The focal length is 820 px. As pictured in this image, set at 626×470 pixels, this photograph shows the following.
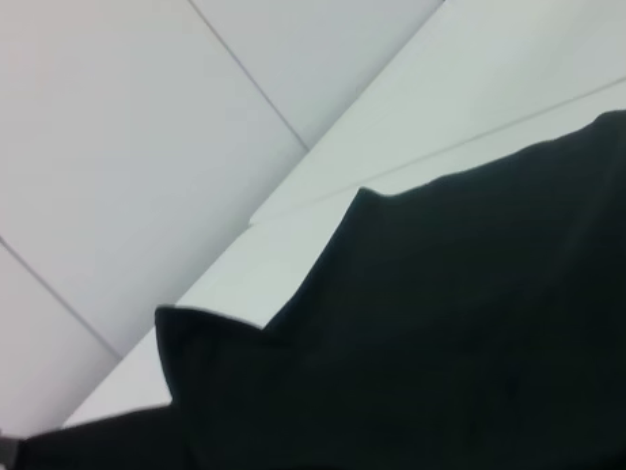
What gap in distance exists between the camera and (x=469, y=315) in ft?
1.527

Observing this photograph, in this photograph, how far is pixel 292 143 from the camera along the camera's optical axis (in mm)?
1176

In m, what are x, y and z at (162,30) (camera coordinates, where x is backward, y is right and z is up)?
(-1.084, -0.193, 0.262)

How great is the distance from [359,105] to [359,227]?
502mm

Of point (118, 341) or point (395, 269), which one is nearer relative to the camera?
point (395, 269)

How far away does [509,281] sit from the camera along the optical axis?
1.537ft

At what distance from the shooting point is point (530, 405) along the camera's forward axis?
36.5 cm

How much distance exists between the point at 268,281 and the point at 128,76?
396 millimetres

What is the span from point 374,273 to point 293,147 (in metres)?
0.587

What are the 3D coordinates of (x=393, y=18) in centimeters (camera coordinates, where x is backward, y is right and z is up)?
(-130.8, 12.7, 34.3)

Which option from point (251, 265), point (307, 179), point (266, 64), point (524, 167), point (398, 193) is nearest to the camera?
point (524, 167)

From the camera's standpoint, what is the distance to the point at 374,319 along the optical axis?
0.549 metres

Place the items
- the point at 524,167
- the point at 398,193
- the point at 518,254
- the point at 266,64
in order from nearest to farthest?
the point at 518,254 → the point at 524,167 → the point at 398,193 → the point at 266,64

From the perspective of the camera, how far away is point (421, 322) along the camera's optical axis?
0.497 m

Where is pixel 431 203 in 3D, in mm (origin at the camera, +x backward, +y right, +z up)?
(-653, 94, 26)

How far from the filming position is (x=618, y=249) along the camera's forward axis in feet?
1.371

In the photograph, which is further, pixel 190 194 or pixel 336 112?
pixel 336 112

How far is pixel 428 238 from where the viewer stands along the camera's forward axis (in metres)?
0.600

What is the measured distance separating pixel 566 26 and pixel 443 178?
9.73 inches

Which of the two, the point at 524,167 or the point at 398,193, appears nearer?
the point at 524,167

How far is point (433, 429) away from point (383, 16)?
3.285 ft

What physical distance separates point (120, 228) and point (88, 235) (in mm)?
39

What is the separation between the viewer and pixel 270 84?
116.9 centimetres
